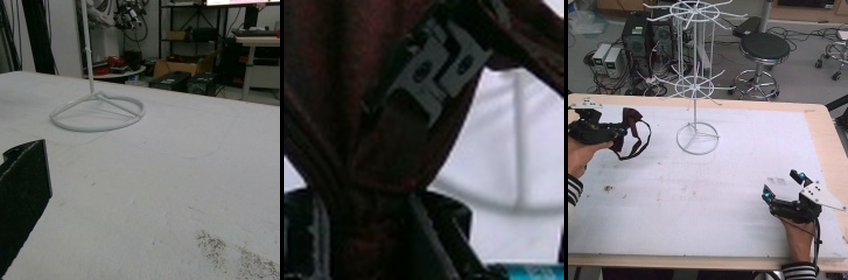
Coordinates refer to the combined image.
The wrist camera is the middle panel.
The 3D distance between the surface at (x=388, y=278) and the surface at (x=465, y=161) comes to 211 mm.
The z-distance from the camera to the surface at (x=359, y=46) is 111 mm.
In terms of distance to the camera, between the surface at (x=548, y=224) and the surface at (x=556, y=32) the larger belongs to the surface at (x=548, y=224).
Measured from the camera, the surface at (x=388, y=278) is 104 mm away.
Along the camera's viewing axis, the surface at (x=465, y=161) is 314 mm out.
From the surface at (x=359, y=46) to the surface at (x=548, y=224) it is 208 mm.
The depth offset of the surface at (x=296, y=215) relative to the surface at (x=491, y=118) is -239 mm.
